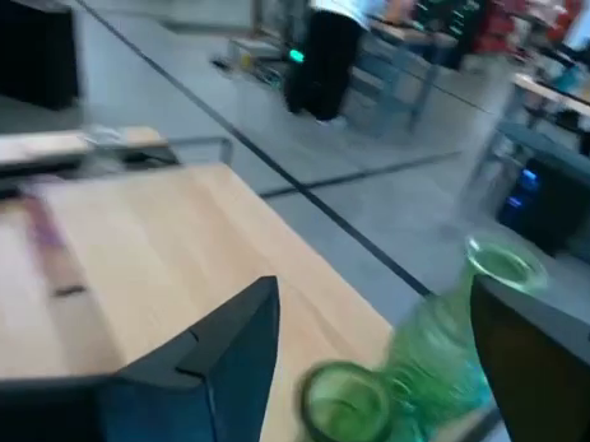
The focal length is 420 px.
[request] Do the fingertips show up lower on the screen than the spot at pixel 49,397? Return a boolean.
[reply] false
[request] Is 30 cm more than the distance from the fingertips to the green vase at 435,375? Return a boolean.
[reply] true
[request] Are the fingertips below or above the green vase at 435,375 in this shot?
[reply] above
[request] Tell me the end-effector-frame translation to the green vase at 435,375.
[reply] right: 5.2 cm, down: 11.4 cm and forward: 10.7 cm
